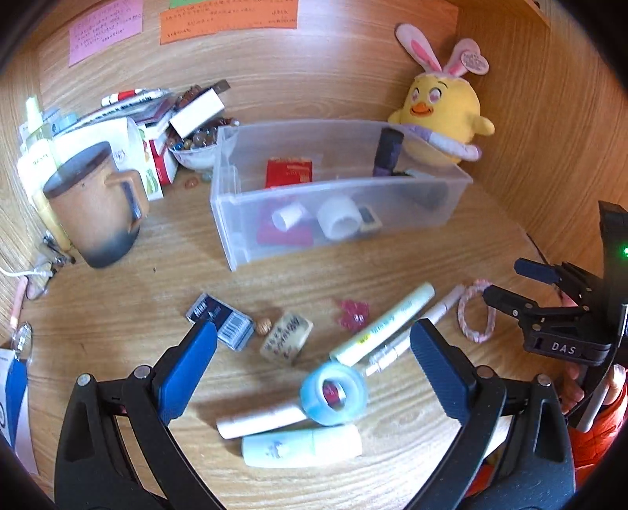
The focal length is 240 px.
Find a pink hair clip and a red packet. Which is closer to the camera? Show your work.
Pink hair clip: at (354, 313), depth ≈ 18.6 cm
Red packet: at (288, 172), depth ≈ 27.3 cm
Compare the depths: 18.6 < 27.3
Closer: pink hair clip
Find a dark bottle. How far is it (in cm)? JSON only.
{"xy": [388, 156], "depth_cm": 24.0}
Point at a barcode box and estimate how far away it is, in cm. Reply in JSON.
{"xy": [220, 319], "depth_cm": 17.0}
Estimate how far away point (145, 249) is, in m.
0.22
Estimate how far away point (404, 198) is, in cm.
20.9
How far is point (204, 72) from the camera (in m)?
0.26
